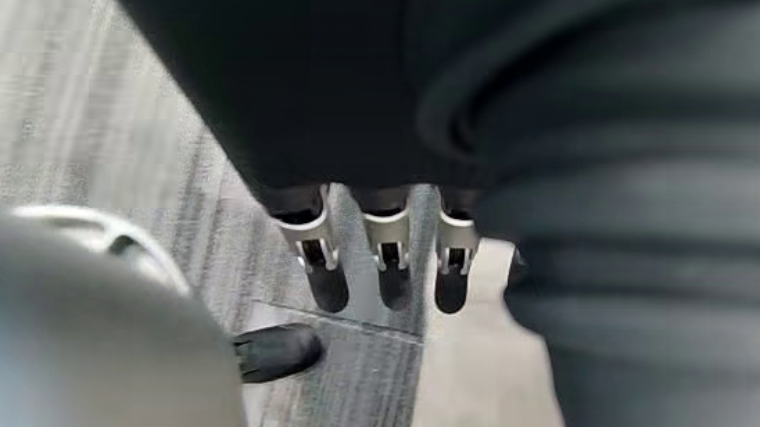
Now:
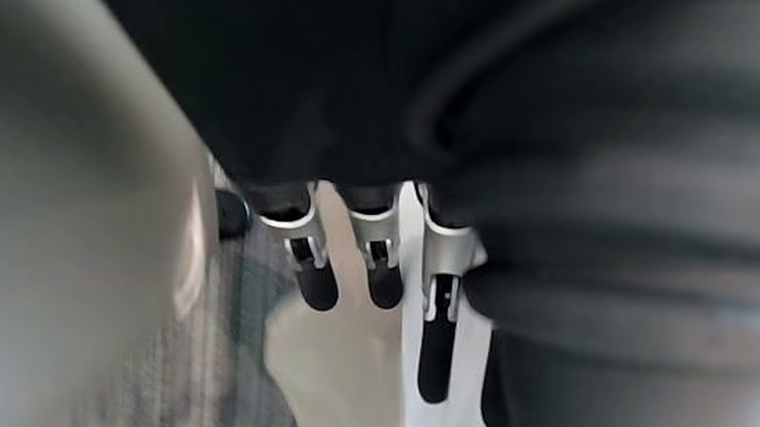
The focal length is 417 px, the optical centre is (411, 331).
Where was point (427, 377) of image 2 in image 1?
moved
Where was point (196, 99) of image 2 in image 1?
on the gripper
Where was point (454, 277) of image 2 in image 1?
on the gripper
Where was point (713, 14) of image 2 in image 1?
on the gripper
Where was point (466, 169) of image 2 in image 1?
on the gripper
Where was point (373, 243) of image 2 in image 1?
on the gripper
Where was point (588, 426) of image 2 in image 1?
on the gripper
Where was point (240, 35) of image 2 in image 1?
on the gripper
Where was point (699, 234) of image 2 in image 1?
on the gripper
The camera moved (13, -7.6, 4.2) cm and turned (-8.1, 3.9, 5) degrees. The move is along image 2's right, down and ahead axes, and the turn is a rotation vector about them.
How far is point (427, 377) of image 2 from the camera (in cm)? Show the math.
In image 1: it moved, so can't triangulate
Depth by eye ~ 15.8 cm
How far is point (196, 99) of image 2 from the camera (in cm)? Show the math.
In image 1: it moves with the camera, so can't triangulate
Depth by eye ~ 6.8 cm
